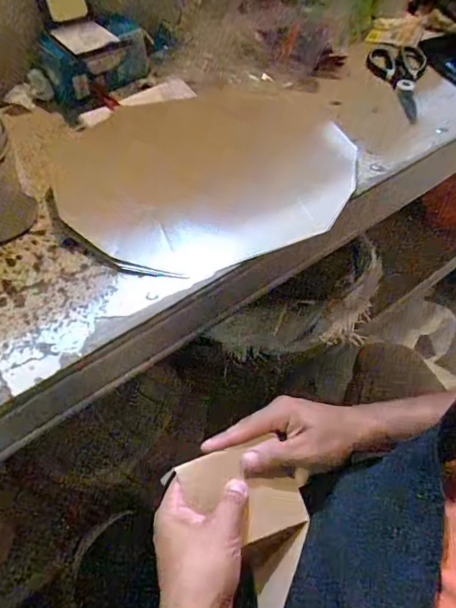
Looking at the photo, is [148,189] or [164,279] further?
[148,189]

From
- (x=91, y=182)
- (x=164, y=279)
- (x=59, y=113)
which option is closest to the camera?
(x=164, y=279)

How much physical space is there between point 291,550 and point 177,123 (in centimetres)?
55.8

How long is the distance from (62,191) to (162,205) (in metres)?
0.16

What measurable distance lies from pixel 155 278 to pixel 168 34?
0.48 metres

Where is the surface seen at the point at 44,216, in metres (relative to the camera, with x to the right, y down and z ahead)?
(-0.206, -0.098, 0.503)

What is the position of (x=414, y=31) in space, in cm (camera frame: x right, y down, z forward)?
(30.2, -44.0, 72.8)

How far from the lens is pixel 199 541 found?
0.34 m

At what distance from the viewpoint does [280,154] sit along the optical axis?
28.08 inches

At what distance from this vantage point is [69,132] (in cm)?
61.3

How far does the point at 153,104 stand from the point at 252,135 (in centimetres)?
15.8

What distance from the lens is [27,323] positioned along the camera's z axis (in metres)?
0.42

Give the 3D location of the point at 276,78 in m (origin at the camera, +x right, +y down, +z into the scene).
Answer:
(0.072, -0.337, 0.672)

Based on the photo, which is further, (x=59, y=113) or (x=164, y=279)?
(x=59, y=113)

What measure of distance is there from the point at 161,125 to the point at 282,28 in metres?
0.22

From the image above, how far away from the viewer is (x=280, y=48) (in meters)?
0.70

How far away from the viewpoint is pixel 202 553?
1.104 ft

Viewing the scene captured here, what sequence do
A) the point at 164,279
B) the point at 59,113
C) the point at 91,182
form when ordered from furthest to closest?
the point at 91,182 > the point at 59,113 > the point at 164,279

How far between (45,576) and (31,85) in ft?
2.43

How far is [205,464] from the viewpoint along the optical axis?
0.41 metres

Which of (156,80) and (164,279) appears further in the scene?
(156,80)

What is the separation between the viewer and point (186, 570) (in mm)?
327

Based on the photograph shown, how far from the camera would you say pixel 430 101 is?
24.78 inches
